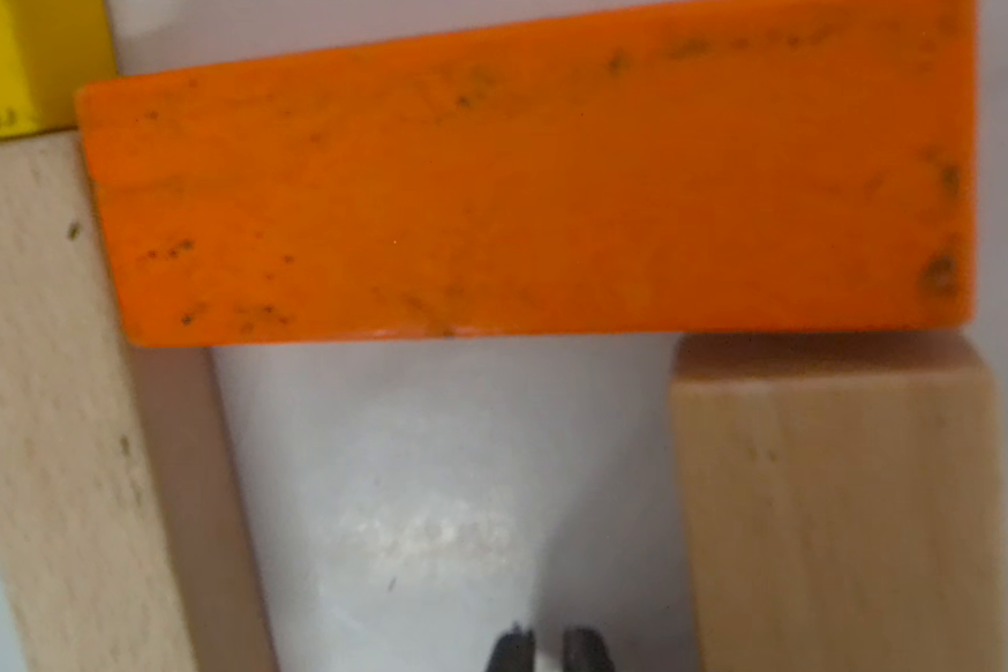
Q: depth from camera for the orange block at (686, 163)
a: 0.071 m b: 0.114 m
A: a
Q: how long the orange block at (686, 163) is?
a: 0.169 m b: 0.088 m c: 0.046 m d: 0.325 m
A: b
